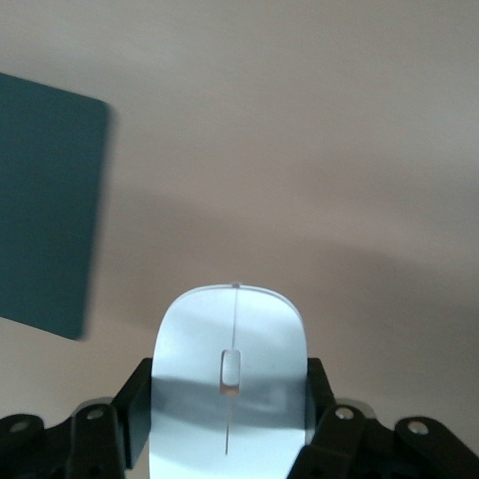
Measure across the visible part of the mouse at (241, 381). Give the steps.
Physical span ≈ 5.3 cm
Endpoints: (152, 381), (305, 381)
Span in the image = 305 - 152 = 153 px
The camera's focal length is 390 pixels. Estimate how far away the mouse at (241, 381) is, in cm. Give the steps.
Distance from the camera = focal length · physical span / span in the image = 390 · 5.3 / 153 = 13.5 cm
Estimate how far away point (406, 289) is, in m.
0.291
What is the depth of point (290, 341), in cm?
13.2
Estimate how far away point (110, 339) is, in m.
0.339
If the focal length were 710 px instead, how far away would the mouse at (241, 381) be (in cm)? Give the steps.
Distance from the camera = focal length · physical span / span in the image = 710 · 5.3 / 153 = 24.6 cm
